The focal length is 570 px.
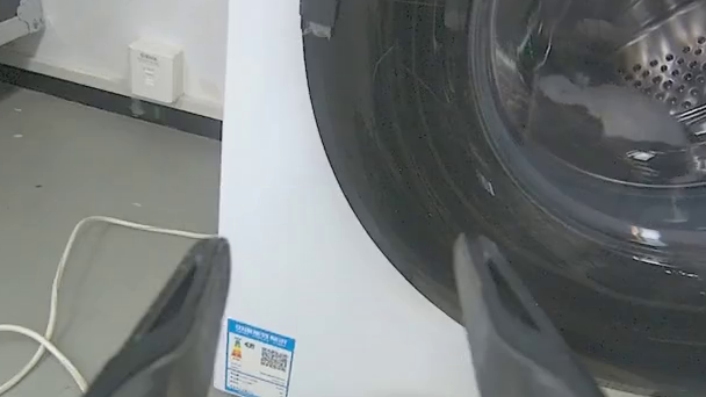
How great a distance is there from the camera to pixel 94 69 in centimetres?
111.8

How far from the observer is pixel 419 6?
1.094 feet

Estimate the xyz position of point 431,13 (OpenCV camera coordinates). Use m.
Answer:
(0.046, -0.108, 0.338)

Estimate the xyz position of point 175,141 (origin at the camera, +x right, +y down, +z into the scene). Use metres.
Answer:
(-0.341, -0.109, 1.096)

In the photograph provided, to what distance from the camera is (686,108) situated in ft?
1.23

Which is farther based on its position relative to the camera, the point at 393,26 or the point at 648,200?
the point at 648,200

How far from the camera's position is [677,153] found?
38.8 cm

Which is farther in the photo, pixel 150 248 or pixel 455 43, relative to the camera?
pixel 150 248

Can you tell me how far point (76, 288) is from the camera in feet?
2.43

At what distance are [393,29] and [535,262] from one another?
18.2 cm

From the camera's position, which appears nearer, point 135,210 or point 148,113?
point 135,210

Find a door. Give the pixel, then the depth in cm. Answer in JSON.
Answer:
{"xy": [416, 156], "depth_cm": 36.8}

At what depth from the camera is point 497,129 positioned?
387 millimetres

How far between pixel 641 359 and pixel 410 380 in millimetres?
202

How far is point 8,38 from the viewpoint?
1.02 meters

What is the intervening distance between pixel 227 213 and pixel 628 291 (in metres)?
0.31

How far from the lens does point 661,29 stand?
1.169 feet

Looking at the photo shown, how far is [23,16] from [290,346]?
884 mm
